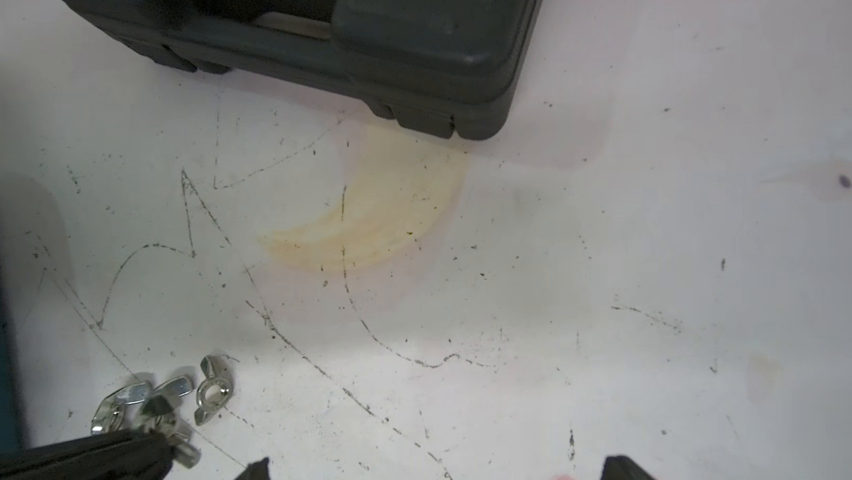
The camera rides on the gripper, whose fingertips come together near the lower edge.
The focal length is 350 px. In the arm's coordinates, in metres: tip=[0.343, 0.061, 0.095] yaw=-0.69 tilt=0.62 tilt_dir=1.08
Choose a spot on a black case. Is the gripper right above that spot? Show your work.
Black case: pixel (421, 51)
Going straight down, the gripper lands at: (459, 412)
Offset right in the image: about -0.008 m
Offset up in the image: about 0.129 m
Image right, in the arm's axes = (cos(yaw), sin(yaw)) = (cos(-0.69), sin(-0.69)) = (0.771, -0.637)
Image up, in the arm's axes = (-sin(yaw), cos(yaw)) = (0.637, 0.771)
Move = offset right * image right + offset up * image up = -0.008 * (0.771, -0.637) + 0.129 * (0.637, 0.771) = (0.076, 0.105) m
Target = tip + move = (0.343, 0.061) + (0.076, 0.105) = (0.419, 0.166) m
Distance to move = sqrt(0.076^2 + 0.105^2) = 0.130 m
Lined up (within 0.02 m)? 0.130 >= 0.02, so no
